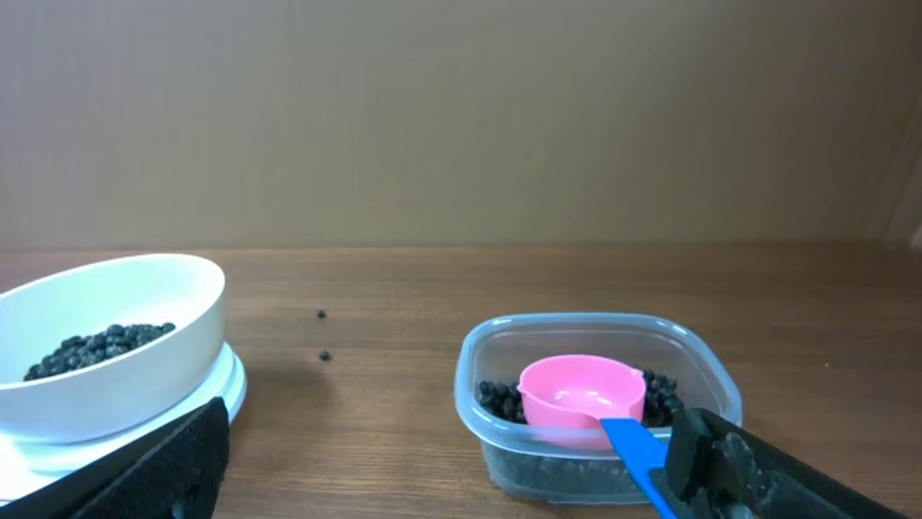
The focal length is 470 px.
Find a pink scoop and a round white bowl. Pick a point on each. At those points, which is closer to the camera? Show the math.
Pink scoop: at (581, 389), depth ≈ 29.7 cm
Round white bowl: at (154, 289), depth ≈ 38.9 cm
Comparison: 29.7 < 38.9
Closer to the camera: pink scoop
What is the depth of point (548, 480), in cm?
26.4
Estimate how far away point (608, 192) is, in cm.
59.8
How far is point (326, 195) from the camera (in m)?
0.623
